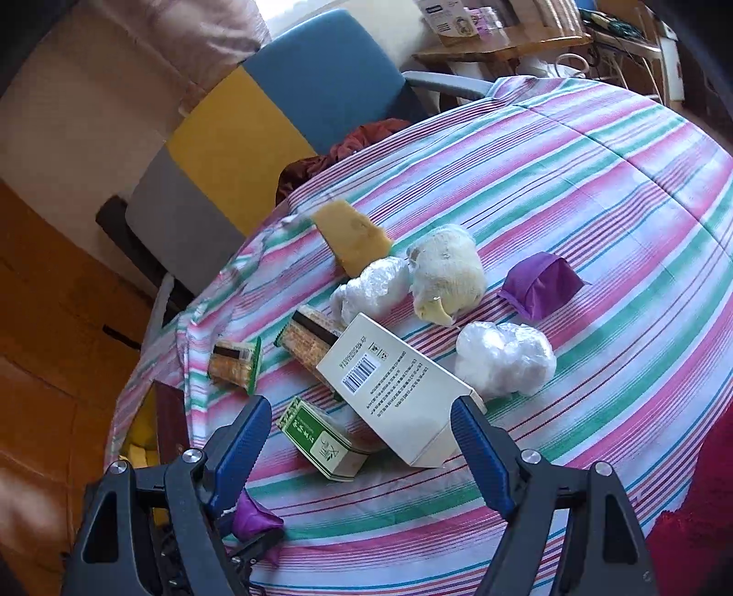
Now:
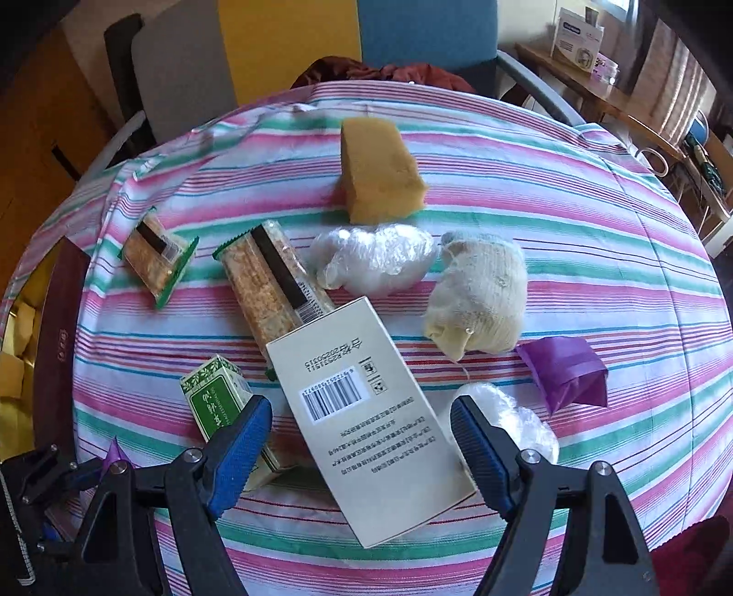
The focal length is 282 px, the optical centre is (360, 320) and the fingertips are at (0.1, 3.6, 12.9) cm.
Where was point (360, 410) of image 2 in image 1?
[377, 374]
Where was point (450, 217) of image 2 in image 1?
[415, 236]
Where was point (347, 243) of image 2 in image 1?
[346, 291]
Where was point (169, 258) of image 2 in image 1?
[245, 358]
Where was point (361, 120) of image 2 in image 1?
[324, 209]
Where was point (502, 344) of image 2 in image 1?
[470, 295]
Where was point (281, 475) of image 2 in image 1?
[365, 461]
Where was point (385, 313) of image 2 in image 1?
[398, 323]
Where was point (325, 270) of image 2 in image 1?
[342, 314]
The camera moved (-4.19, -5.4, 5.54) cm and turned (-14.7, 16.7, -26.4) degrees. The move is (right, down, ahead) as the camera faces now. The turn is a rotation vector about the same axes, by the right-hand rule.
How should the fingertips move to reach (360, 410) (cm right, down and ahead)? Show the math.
Match in image 1: (377, 374)
Lens distortion: small
Without the rotation = (377, 374) rotated by (14.7, -16.7, 26.4) degrees = (287, 286)
Shift in y = 286 - 410 = -124 px
Pixels from centre = 286 - 320 = -34 px
Depth = (focal length * move down - pixels from centre * move ahead) / shift = (282 * (-5.4) - (-34) * 5.54) / (-124) = (-1522.8 - (-188.36)) / (-124) = -1334.44 / (-124) = 10.8 cm
Right of the camera: about 0.0 cm
Down from the camera: about 3.6 cm
From the fingertips = (right, down, depth) - fingertips = (0.0, 3.6, 10.8) - (0.1, 3.6, 12.9) = (-0.1, 0.0, -2.1) cm
Would closing now pinch that exact spot? yes
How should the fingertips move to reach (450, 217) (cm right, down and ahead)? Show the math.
Match in image 1: (415, 236)
Lens distortion: small
Without the rotation = (415, 236) rotated by (14.7, -16.7, 26.4) degrees = (387, 174)
Shift in x = 387 - 450 = -63 px
Pixels from centre = 387 - 360 = 27 px
Depth = (focal length * move right - pixels from centre * move ahead) / shift = (282 * (-4.19) - 27 * 5.54) / (-63) = (-1181.58 - 149.58) / (-63) = -1331.16 / (-63) = 21.1 cm
Right of the camera: about 7.4 cm
Down from the camera: about -8.4 cm
From the fingertips = (right, down, depth) - fingertips = (7.4, -8.4, 21.1) - (0.1, 3.6, 12.9) = (7.3, -12.0, 8.2) cm
Would closing now pinch that exact spot? no
